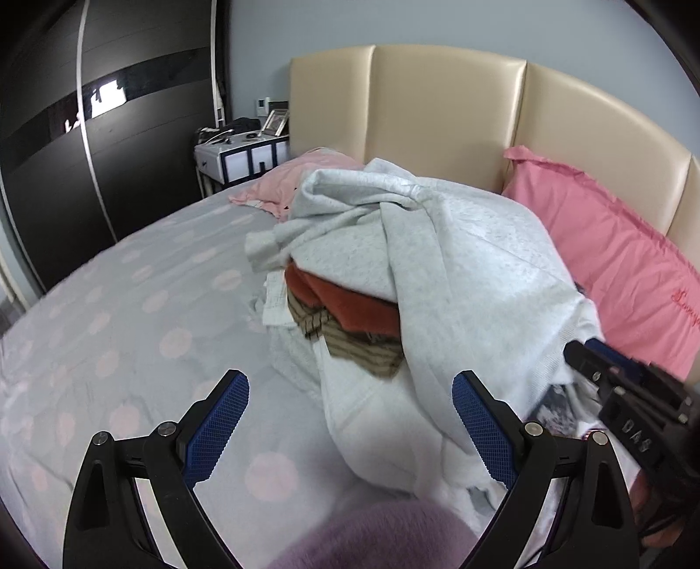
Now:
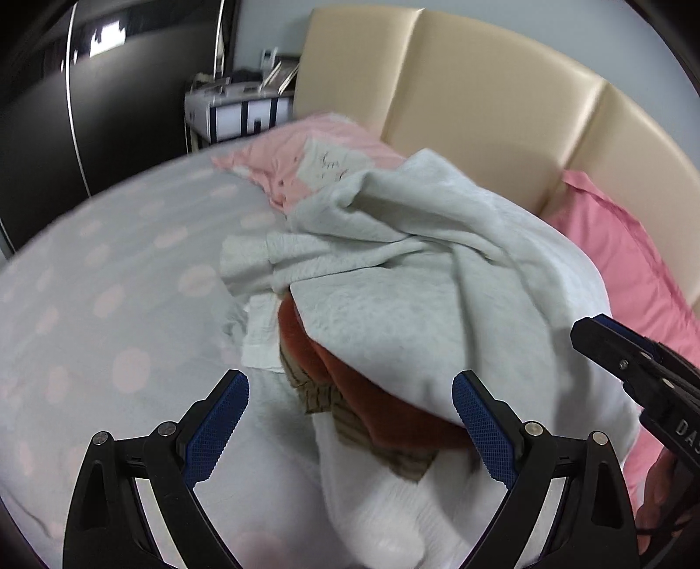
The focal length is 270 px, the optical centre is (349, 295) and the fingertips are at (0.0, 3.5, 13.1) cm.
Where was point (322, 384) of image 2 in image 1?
[314, 310]
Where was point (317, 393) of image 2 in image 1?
[312, 319]
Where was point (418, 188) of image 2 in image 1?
[350, 173]
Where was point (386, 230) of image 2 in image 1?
[339, 203]
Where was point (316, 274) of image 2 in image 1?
[305, 240]
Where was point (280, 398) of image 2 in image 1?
[292, 346]
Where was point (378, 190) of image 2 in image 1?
[326, 179]
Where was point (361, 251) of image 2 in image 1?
[327, 220]
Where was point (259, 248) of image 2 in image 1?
[269, 234]
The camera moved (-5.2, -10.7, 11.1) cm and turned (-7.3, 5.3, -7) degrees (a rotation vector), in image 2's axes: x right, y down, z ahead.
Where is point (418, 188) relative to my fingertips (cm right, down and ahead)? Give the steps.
In image 1: (350, 173)
Lens distortion: small
With the camera's turn undone = (350, 173) rotated by (7.3, -5.3, 7) degrees = (342, 128)
Disparity in x = 342 - 418 = -76 px
Pixels from centre = 342 - 349 = -7 px
Depth = (focal length * move right - pixels from centre * move ahead) / disparity = (270 * (-5.2) - (-7) * 11.1) / (-76) = (-1404 - (-77.7)) / (-76) = -1326.3 / (-76) = 17.5 cm
Right of the camera ~ 4.8 cm
Down from the camera ~ -7.5 cm
Offset = (right, down, depth) - fingertips = (4.8, -7.5, 17.5) - (0.0, 3.5, 13.1) = (4.8, -11.0, 4.4) cm
Would closing now pinch that exact spot? no
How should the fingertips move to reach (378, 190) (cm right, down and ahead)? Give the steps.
In image 1: (326, 179)
Lens distortion: small
With the camera's turn undone = (326, 179) rotated by (7.3, -5.3, 7) degrees = (316, 130)
Disparity in x = 316 - 378 = -62 px
Pixels from centre = 316 - 349 = -33 px
Depth = (focal length * move right - pixels from centre * move ahead) / disparity = (270 * (-5.2) - (-33) * 11.1) / (-62) = (-1404 - (-366.3)) / (-62) = -1037.7 / (-62) = 16.7 cm
Right of the camera ~ 1.9 cm
Down from the camera ~ -6.8 cm
Offset = (right, down, depth) - fingertips = (1.9, -6.8, 16.7) - (0.0, 3.5, 13.1) = (1.9, -10.3, 3.6) cm
Would closing now pinch that exact spot? no
